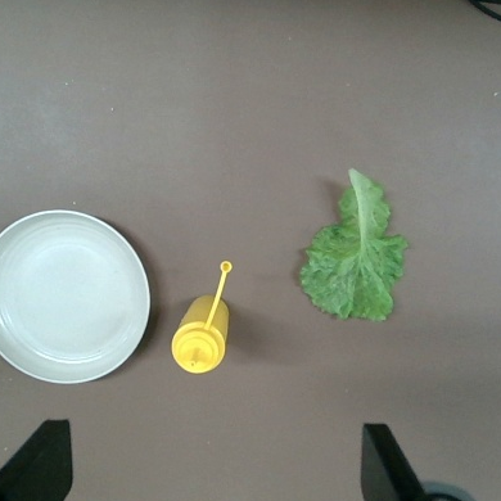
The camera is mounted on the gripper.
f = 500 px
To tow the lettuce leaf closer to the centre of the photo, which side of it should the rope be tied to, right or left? left
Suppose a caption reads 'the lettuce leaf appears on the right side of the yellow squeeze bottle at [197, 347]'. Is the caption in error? no
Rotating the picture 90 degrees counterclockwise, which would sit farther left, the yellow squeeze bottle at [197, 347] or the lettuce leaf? the lettuce leaf
